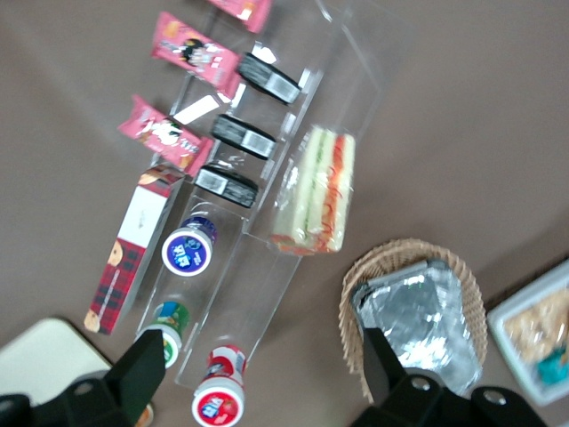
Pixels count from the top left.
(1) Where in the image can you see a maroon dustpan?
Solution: There isn't a maroon dustpan in this view.
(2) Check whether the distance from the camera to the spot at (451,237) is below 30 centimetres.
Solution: No
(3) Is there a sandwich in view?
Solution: Yes
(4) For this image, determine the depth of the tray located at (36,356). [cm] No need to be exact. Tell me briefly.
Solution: I'd estimate 59 centimetres.
